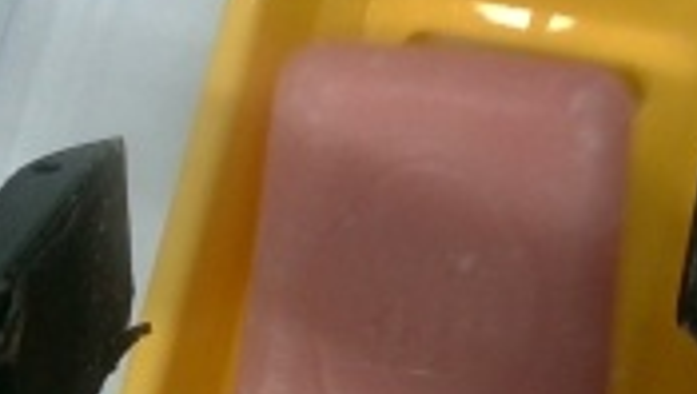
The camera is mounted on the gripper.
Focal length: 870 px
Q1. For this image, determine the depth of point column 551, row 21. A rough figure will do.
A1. 152mm.

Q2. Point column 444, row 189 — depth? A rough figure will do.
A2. 121mm.

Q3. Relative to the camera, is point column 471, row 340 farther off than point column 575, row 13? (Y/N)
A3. N.

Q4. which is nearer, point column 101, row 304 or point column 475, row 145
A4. Point column 101, row 304.

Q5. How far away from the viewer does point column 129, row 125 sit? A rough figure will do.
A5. 174mm.

